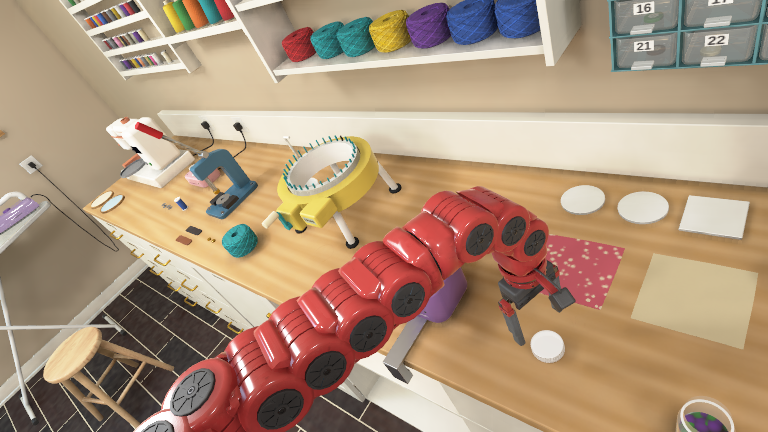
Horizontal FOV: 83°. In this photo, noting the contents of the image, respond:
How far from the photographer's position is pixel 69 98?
9.171 feet

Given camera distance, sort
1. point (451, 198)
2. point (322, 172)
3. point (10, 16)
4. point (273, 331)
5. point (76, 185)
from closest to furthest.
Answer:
point (273, 331), point (451, 198), point (322, 172), point (10, 16), point (76, 185)

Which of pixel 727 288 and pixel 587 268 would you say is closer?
pixel 727 288

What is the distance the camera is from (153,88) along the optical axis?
232.5 cm

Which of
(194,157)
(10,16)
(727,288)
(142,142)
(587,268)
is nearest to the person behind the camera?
(727,288)

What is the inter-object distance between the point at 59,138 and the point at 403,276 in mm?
3188

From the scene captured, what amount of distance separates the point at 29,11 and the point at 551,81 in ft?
9.899

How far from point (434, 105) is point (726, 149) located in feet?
2.286

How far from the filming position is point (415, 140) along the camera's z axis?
1.364 m

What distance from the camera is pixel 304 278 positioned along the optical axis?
1203 millimetres

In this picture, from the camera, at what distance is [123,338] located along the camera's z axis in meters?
2.784

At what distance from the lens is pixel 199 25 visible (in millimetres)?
1500

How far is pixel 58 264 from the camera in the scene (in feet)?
9.491

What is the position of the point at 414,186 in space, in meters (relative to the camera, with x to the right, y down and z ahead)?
(0.092, -0.089, 1.312)

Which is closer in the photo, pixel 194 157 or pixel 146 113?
pixel 194 157

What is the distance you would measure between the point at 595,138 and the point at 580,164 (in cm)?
9.2

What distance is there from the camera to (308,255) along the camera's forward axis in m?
1.269

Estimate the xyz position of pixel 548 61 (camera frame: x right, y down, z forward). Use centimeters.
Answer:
(30.6, -28.7, 80.4)

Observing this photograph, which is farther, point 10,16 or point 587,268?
point 10,16

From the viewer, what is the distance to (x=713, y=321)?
729mm

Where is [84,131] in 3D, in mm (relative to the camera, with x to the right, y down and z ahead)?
(-1997, -563, 2885)

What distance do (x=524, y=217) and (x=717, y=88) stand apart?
590mm

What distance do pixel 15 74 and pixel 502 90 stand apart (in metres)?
2.950
